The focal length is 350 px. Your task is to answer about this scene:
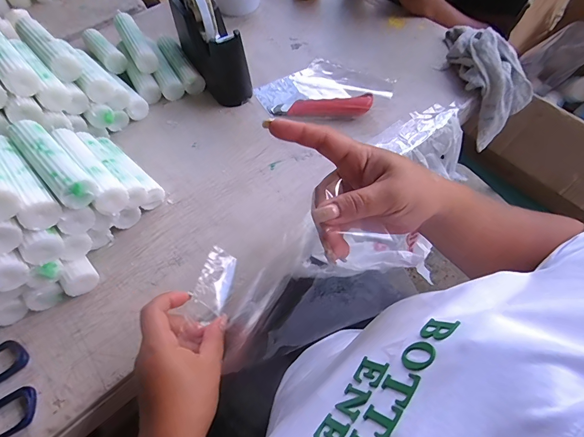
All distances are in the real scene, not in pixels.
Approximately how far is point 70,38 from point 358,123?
57.1 centimetres

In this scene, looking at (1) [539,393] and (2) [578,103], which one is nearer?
(1) [539,393]

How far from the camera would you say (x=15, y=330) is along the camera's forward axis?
1.191ft

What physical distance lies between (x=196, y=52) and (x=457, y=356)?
53.6 cm

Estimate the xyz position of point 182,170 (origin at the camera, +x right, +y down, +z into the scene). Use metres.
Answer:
(-0.150, -0.066, 0.481)

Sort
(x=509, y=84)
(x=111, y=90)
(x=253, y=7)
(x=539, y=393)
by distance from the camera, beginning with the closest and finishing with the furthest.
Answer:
(x=539, y=393) → (x=111, y=90) → (x=509, y=84) → (x=253, y=7)

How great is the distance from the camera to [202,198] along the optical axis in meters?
0.448

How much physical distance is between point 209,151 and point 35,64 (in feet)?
0.740

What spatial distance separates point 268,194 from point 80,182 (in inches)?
8.11

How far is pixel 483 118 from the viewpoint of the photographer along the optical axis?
1.795 feet

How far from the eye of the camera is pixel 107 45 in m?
0.568

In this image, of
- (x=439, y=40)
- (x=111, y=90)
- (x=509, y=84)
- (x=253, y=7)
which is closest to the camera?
(x=111, y=90)

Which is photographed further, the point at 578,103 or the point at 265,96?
the point at 578,103

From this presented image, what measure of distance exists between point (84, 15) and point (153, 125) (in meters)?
0.371

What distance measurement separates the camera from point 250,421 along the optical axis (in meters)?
0.434

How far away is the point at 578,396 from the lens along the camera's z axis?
0.146 m

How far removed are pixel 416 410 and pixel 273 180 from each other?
0.328 metres

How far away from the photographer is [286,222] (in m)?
0.423

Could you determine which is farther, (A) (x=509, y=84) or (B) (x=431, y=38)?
(B) (x=431, y=38)

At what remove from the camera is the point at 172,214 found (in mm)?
436

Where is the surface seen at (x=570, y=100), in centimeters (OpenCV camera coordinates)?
(61.2, -26.0, 77.2)

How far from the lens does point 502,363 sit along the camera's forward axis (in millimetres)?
167

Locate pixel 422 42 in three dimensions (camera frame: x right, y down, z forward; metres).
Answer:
(0.228, -0.307, 0.613)
